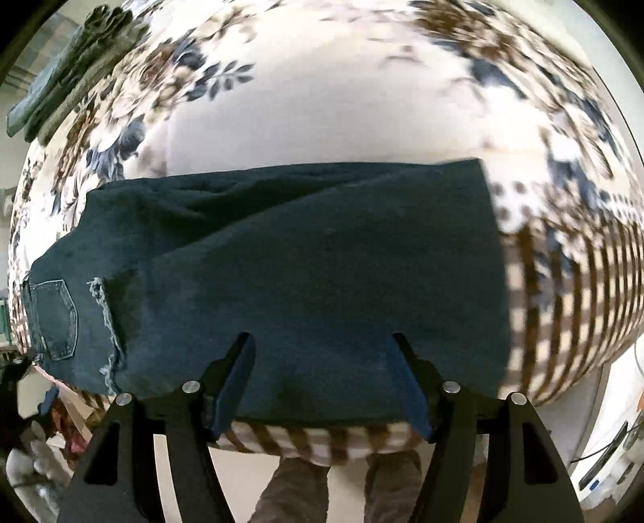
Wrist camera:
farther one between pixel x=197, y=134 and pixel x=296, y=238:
Pixel x=197, y=134
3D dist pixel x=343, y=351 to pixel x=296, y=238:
0.06m
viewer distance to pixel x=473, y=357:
0.11m
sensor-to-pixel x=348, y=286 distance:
0.12m
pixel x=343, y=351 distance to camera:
0.12m
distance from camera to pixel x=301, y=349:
0.12m
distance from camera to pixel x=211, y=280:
0.13m
